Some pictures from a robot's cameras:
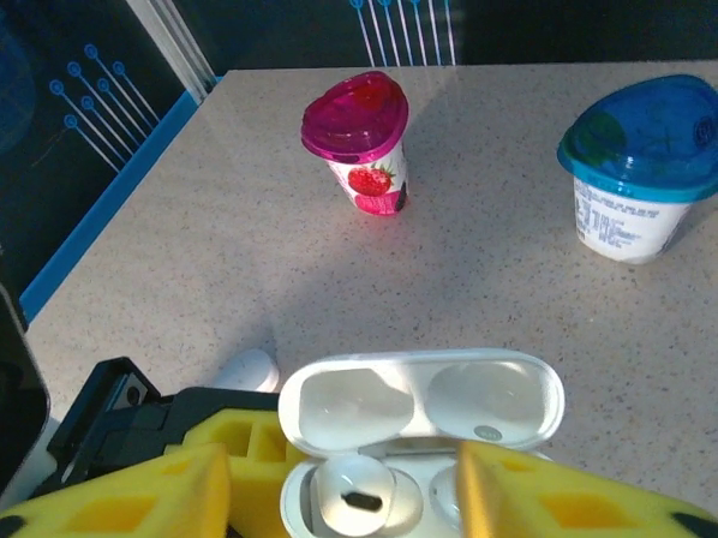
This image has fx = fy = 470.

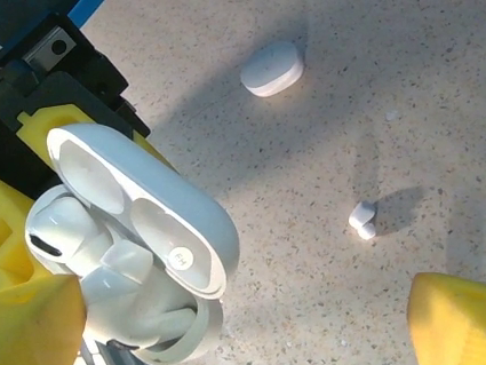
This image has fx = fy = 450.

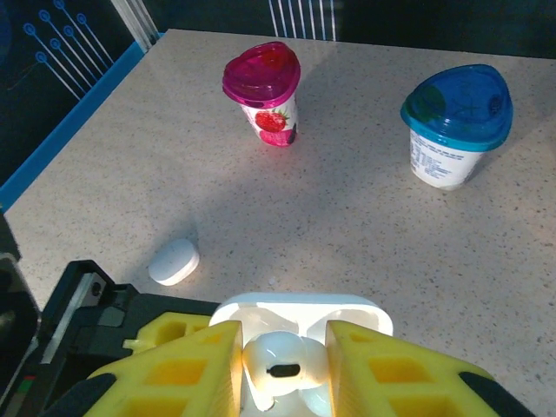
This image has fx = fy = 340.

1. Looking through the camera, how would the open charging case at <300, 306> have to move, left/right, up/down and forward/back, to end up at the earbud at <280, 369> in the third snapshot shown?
left: 0.6cm, down: 0.8cm, back: 2.6cm
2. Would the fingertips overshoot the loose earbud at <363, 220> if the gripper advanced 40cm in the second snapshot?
yes
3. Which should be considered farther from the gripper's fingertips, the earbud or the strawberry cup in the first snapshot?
the strawberry cup
